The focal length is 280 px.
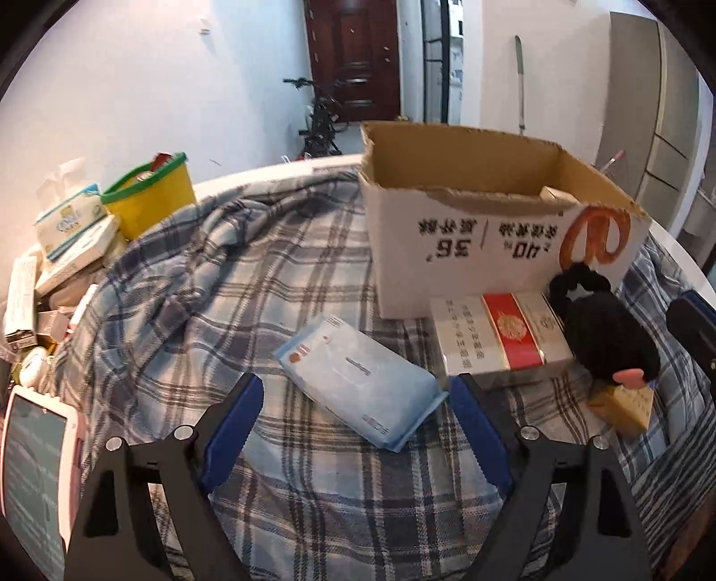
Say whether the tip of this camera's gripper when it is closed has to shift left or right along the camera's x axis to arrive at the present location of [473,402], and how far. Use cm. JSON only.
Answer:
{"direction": "right", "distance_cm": 4.0}

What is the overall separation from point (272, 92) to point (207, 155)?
1120 millimetres

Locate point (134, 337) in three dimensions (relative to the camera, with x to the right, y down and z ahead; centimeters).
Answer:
(-17.0, 2.7, 15.8)

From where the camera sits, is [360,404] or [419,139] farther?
[419,139]

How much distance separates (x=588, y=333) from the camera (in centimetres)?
10.0

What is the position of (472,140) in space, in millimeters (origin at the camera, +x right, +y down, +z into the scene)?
(101, -143, 197)

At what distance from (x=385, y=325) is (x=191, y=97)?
112.6 cm

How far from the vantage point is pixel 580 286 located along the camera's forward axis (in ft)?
0.440

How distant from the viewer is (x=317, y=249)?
239mm

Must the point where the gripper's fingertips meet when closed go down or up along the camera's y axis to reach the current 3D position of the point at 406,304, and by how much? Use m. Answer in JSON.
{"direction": "up", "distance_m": 0.033}

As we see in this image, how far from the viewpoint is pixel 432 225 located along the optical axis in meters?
0.126

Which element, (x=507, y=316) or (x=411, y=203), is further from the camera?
(x=507, y=316)

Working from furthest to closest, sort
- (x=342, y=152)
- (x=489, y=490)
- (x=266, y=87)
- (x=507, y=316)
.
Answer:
(x=342, y=152) > (x=266, y=87) > (x=507, y=316) > (x=489, y=490)

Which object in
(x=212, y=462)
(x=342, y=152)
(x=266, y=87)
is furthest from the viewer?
(x=342, y=152)

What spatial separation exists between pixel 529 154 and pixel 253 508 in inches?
13.55

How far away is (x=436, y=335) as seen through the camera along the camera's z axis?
143 mm

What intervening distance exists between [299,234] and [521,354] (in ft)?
0.700

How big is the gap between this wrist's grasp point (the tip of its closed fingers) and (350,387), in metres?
0.009

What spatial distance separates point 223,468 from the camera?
0.063 meters

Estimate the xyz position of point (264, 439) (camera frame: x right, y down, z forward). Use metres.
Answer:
(-0.050, 0.074, 0.128)

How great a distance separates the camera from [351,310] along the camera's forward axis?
0.626 ft

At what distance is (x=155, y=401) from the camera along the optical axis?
141mm

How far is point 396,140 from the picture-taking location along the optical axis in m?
0.202

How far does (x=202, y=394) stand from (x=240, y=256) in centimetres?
14.0

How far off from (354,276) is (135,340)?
0.182 m

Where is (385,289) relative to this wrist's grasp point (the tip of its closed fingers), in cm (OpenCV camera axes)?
(1.6, -4.2, 2.8)

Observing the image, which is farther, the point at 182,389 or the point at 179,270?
the point at 179,270
